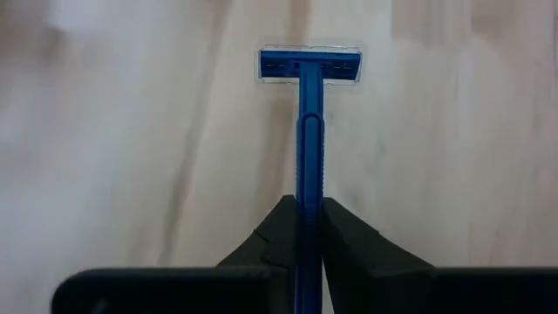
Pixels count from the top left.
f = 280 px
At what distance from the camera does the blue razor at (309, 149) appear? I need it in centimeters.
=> 10
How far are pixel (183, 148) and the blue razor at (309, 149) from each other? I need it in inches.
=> 3
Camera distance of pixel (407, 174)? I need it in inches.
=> 6
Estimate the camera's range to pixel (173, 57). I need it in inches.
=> 6
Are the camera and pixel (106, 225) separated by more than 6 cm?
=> Yes.
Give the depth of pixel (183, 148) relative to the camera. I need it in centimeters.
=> 15
